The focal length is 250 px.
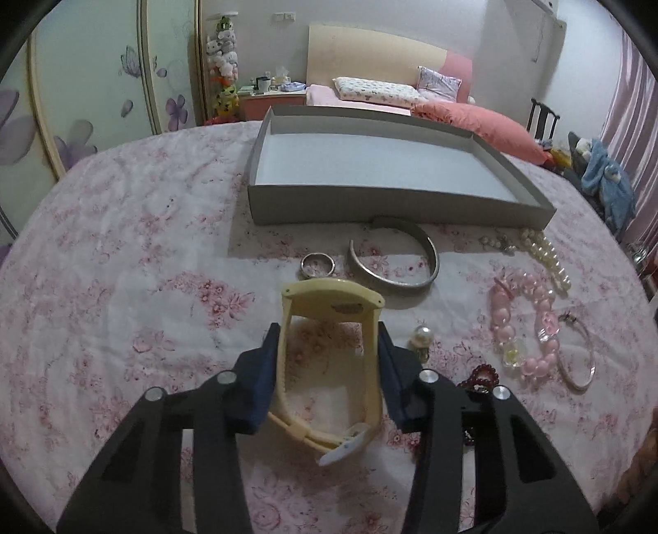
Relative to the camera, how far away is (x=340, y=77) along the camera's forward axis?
5.096ft

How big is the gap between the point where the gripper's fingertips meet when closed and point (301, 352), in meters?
0.017

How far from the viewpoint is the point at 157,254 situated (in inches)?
6.05

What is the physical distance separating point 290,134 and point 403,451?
1.096 ft

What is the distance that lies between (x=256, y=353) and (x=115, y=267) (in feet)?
0.486

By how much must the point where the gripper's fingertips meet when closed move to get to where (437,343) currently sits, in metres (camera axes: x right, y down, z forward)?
(0.063, 0.009, 0.001)

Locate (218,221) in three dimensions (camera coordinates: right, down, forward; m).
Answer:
(-0.085, -0.036, 0.179)

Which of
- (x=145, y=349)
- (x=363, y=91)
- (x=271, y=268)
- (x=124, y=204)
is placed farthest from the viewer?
(x=363, y=91)

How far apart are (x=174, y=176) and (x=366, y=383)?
0.263 metres

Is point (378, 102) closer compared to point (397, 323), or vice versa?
point (397, 323)

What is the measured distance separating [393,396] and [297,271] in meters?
0.099

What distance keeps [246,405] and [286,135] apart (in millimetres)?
307

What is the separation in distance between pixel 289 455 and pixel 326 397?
0.113 feet

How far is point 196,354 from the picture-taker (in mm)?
115

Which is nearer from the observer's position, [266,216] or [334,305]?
[334,305]

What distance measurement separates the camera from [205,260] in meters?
0.154

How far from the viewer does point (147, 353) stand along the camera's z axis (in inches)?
4.31

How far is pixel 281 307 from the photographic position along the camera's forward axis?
5.46 inches

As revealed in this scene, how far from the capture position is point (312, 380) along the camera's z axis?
0.374 ft

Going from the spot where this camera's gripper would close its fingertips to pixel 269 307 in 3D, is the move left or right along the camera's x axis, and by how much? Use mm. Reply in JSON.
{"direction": "left", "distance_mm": 33}

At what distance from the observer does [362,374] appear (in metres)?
0.118

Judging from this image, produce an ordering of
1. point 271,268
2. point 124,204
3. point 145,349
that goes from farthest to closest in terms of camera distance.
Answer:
1. point 124,204
2. point 271,268
3. point 145,349

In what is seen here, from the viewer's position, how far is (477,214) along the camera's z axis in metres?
0.191

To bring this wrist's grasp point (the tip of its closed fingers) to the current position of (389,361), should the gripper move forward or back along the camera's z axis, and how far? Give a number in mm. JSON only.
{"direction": "back", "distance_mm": 43}

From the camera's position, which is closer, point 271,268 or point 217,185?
point 271,268

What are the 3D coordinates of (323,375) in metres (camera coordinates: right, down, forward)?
(-0.002, 0.053, 0.116)

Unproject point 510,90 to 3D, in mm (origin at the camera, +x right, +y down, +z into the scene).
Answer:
(1896, -1843, 1601)
